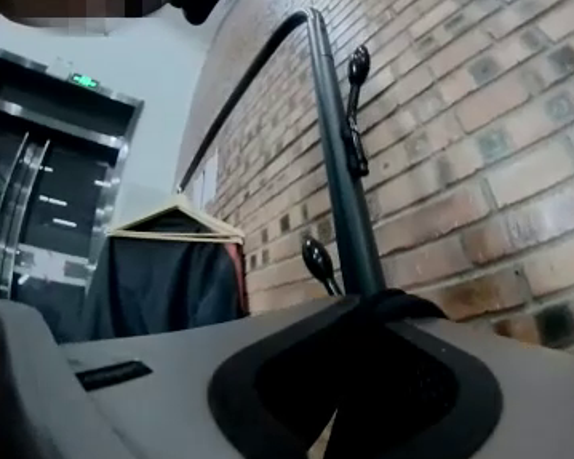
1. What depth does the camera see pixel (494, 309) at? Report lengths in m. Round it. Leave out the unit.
0.24
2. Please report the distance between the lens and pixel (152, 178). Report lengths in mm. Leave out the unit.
2535
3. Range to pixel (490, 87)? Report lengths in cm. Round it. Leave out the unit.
23
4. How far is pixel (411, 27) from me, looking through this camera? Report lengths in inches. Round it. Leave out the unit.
14
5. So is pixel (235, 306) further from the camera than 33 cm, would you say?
yes
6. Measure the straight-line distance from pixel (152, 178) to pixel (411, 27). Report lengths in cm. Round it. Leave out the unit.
275
